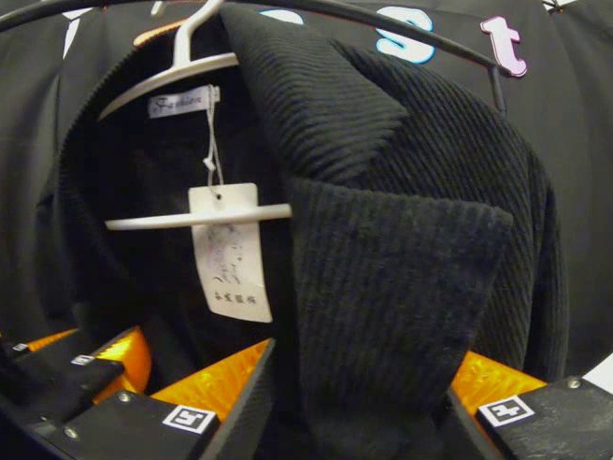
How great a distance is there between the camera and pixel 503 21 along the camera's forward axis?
2.121 feet

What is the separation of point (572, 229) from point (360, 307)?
1291 millimetres

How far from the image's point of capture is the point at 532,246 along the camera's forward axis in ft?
0.392

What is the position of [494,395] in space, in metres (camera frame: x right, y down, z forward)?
(0.057, 0.063, 0.067)

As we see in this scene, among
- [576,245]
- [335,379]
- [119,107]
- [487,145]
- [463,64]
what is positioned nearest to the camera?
[335,379]

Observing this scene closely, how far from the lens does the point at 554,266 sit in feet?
0.438

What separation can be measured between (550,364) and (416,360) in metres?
0.163

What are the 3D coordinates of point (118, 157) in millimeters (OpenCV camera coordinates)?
(-142, -56, 184)

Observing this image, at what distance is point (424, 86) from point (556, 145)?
1111mm

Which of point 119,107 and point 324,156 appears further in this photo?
point 119,107

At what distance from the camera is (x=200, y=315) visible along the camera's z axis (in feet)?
0.692

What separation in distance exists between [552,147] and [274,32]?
1.152 metres

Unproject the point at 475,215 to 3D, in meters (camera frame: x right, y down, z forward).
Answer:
(0.041, -0.003, 0.064)

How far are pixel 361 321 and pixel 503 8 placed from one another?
52.79 inches

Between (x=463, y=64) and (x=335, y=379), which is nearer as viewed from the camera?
(x=335, y=379)

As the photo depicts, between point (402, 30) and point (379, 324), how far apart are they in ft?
1.020

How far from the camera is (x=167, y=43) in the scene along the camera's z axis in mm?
148

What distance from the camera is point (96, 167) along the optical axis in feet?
0.586

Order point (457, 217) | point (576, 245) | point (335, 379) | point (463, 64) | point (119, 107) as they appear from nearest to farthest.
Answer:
1. point (457, 217)
2. point (335, 379)
3. point (119, 107)
4. point (463, 64)
5. point (576, 245)

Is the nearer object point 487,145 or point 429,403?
point 429,403

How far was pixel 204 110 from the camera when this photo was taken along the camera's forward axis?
0.542 feet

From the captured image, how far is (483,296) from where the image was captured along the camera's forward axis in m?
0.067

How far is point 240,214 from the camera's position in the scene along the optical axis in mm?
168
